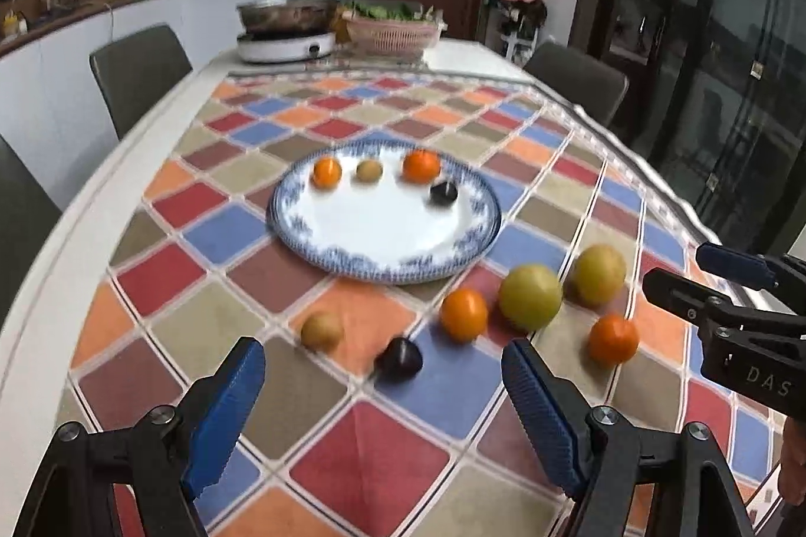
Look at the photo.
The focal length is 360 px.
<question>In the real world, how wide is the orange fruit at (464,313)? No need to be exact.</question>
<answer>About 3 centimetres, judging by the image.</answer>
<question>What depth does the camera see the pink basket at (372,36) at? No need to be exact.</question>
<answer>Approximately 72 centimetres.</answer>
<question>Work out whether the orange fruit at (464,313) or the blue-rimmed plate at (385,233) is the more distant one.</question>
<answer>I'd go with the blue-rimmed plate.</answer>
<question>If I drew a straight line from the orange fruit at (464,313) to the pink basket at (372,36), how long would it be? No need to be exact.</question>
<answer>The distance is about 72 centimetres.</answer>
